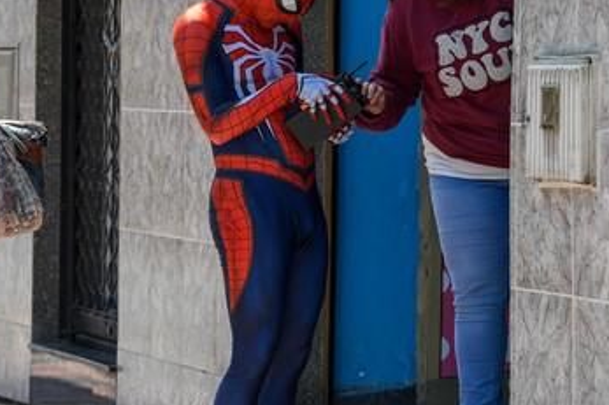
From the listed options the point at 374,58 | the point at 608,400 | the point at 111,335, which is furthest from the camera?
the point at 111,335

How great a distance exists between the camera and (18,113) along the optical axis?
15.7m

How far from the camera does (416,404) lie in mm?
12899

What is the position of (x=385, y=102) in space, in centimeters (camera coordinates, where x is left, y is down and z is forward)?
(-24, -30, 1054)

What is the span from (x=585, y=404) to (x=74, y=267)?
6344mm

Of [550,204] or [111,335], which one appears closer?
[550,204]

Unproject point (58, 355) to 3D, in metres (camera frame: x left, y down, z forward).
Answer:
(1.04, 0.65, 14.98)

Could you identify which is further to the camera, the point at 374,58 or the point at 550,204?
the point at 374,58

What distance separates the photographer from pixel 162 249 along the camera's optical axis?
537 inches

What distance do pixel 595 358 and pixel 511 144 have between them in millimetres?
865

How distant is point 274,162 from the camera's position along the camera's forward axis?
1033cm

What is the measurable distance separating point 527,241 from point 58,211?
592cm

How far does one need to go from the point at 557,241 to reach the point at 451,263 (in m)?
1.22

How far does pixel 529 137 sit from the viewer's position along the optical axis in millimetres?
9844

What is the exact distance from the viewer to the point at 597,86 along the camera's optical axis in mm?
9427

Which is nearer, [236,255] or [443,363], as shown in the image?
[236,255]

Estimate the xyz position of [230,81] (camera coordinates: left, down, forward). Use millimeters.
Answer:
(216, -355, 10342)

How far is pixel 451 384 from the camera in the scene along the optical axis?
1295cm

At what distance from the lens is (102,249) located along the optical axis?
15366 millimetres

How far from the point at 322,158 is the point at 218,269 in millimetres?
709

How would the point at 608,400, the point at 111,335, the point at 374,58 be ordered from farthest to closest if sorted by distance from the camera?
the point at 111,335 > the point at 374,58 > the point at 608,400

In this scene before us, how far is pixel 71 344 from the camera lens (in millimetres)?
15358

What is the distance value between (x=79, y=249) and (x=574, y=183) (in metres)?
6.34
